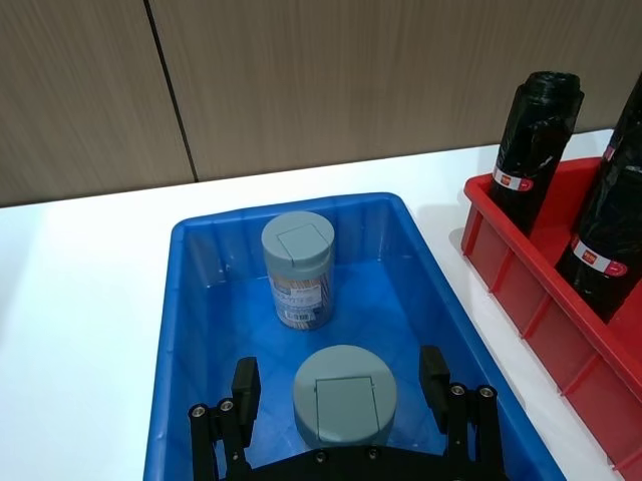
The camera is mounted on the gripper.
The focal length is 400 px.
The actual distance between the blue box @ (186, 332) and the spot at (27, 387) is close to 0.138m.
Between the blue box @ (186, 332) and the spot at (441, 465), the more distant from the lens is the blue box @ (186, 332).
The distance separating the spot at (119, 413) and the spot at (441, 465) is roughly 0.228m.
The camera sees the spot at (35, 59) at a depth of 0.353m.
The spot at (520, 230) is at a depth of 0.294m.
